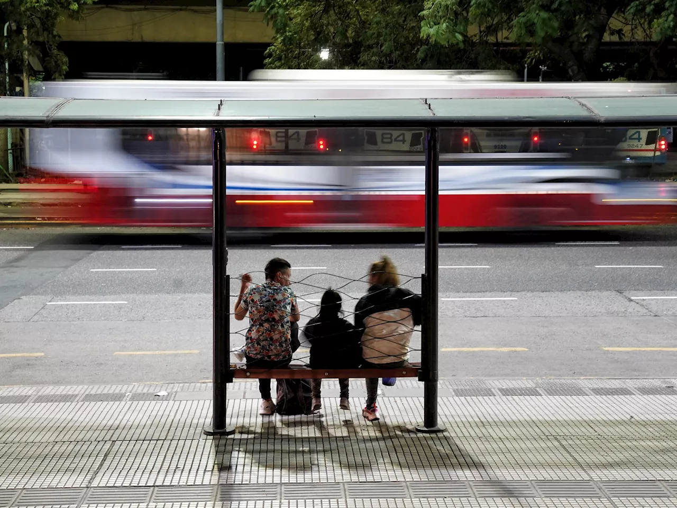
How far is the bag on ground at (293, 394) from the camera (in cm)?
657.0
